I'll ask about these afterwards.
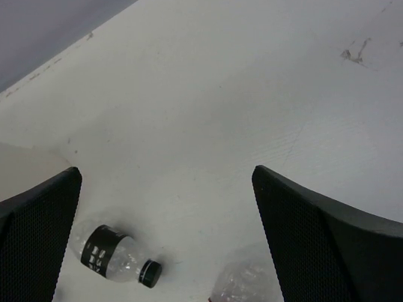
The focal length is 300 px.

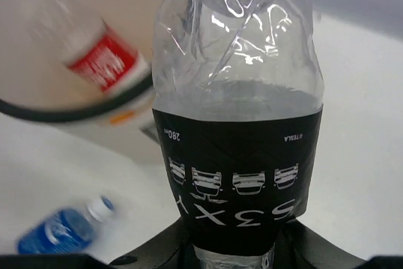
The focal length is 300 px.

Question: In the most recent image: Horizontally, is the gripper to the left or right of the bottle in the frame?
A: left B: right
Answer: B

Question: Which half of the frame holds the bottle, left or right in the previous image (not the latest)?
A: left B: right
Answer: A

